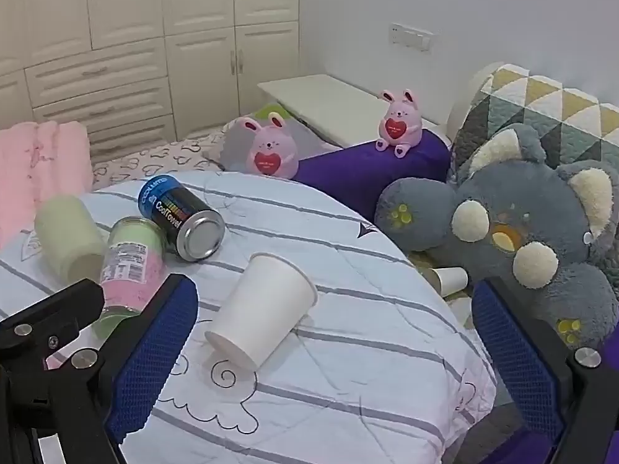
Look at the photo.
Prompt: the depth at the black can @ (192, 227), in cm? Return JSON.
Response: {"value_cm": 38.6}

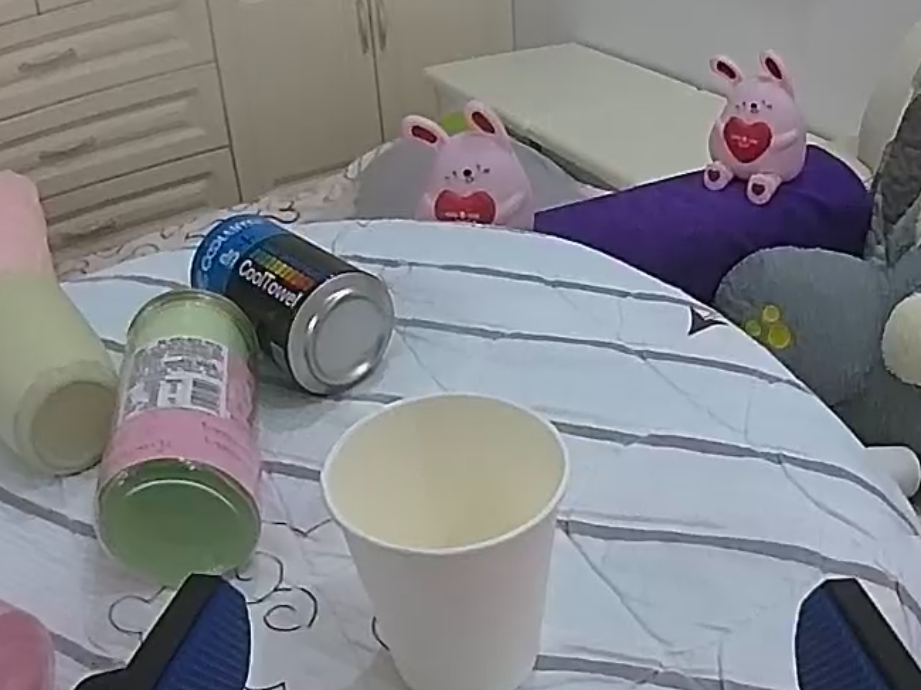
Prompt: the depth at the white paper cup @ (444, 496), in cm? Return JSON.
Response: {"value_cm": 29.5}

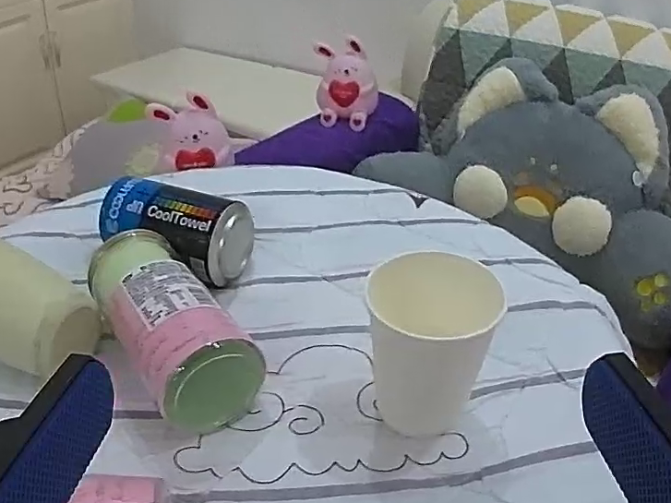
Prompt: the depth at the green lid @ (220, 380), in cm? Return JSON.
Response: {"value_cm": 29.1}

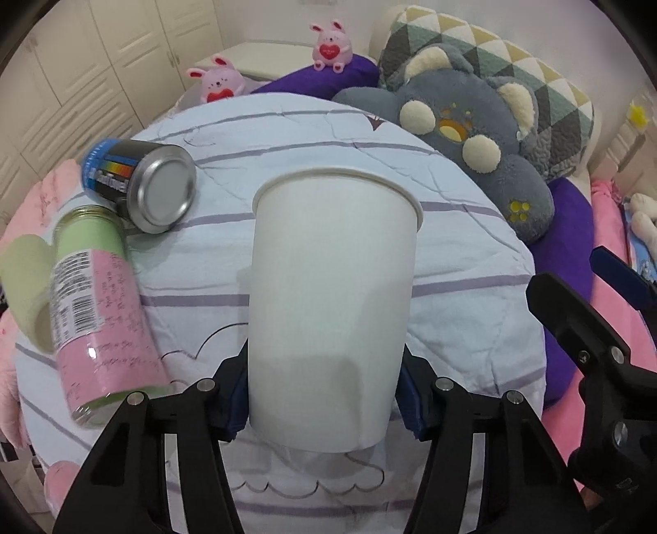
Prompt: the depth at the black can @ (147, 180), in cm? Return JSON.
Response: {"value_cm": 12.4}

